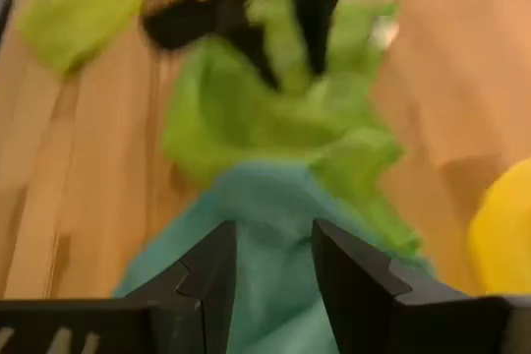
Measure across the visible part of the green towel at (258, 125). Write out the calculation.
Physical size ≈ 18.3 cm
Opposite edges: (167, 124), (385, 127)
Size in the image = sqrt((385 - 167)^2 + (127 - 124)^2) = 218 px
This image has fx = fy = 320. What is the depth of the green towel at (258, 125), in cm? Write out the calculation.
Depth = focal length * physical size / size in the image = 320 * 18.3 / 218 = 26.9 cm
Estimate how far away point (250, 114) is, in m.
0.271
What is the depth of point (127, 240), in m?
0.256
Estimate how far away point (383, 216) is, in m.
0.213
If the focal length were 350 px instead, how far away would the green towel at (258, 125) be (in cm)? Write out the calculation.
Depth = focal length * physical size / size in the image = 350 * 18.3 / 218 = 29.4 cm
